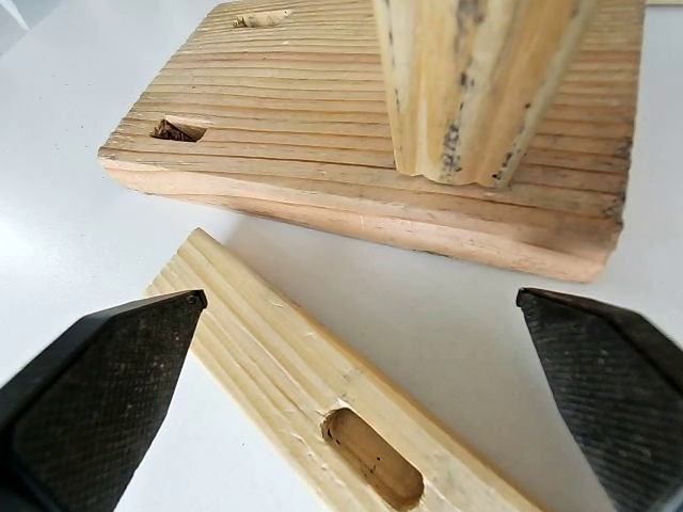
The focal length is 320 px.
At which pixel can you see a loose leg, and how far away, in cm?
(352, 428), 9.6 cm

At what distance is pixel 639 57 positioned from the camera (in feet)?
0.356

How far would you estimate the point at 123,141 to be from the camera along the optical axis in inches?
6.95

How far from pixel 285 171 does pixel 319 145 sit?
0.018 metres

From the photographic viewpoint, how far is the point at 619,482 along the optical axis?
0.061 metres

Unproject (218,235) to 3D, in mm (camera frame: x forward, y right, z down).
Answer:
(171, -71, -22)

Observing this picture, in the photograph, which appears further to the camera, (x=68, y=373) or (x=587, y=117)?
(x=587, y=117)

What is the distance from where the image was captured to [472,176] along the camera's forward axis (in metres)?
0.100

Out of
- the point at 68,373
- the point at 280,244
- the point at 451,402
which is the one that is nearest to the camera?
the point at 68,373

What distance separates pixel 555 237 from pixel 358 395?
7.3 centimetres

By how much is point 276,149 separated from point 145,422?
0.366 feet

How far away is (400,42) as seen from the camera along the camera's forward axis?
0.076 meters

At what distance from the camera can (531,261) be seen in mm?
107

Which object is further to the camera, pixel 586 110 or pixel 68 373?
pixel 586 110

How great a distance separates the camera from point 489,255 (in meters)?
0.114

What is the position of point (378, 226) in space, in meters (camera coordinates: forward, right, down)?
(0.126, 0.011, -0.020)

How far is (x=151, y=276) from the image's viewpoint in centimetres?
17.1

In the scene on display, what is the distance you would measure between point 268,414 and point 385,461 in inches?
1.49
